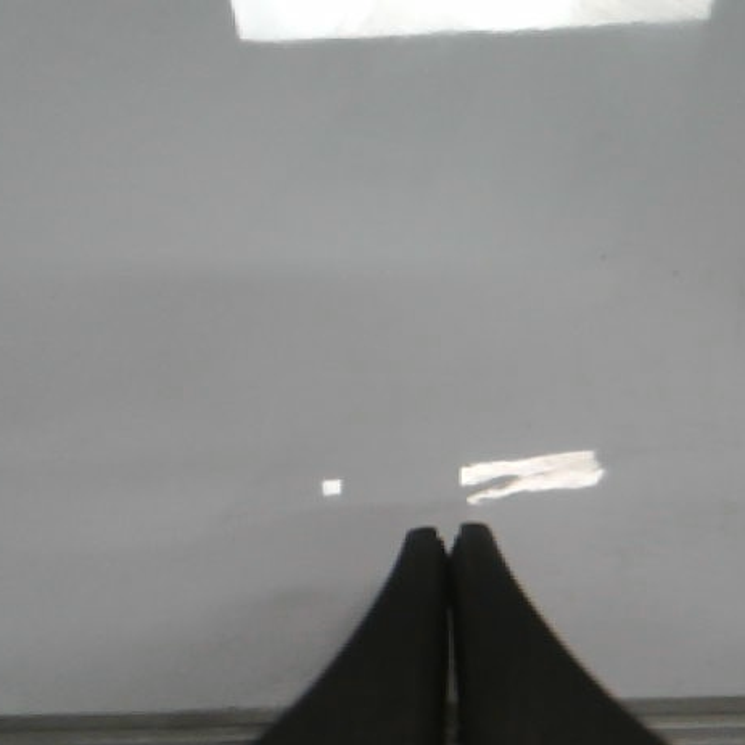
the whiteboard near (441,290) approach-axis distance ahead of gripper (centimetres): 4.8
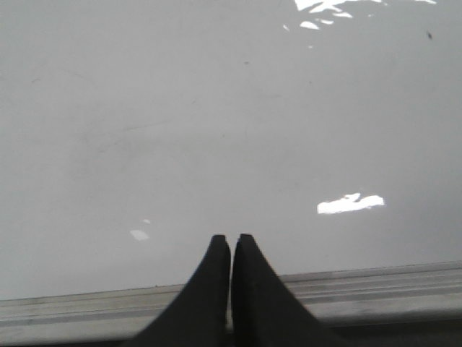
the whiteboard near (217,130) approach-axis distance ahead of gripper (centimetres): 6.5
